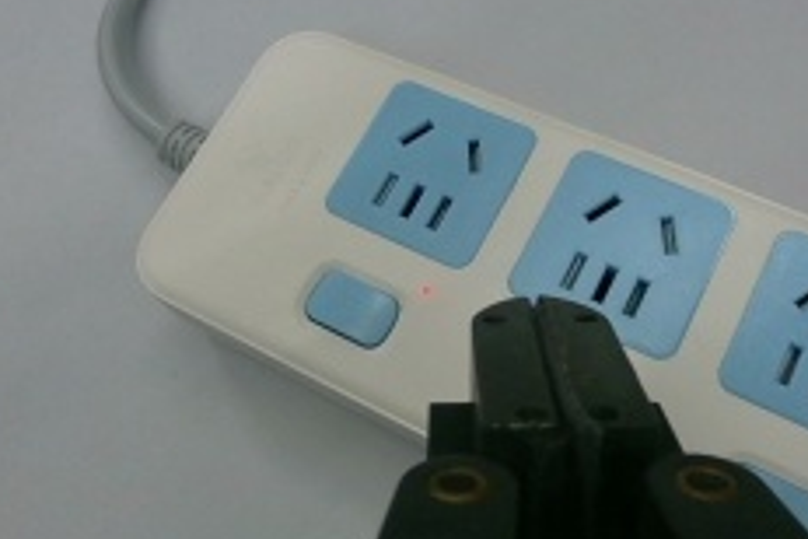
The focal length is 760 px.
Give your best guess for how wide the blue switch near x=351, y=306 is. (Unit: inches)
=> About 0.5 in
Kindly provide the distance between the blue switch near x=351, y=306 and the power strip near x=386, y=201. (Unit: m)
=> About 0.023 m
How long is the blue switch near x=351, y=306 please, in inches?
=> About 0.7 in
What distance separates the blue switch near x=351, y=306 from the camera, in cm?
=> About 14.7 cm
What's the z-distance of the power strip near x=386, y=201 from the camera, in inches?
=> About 6.0 in
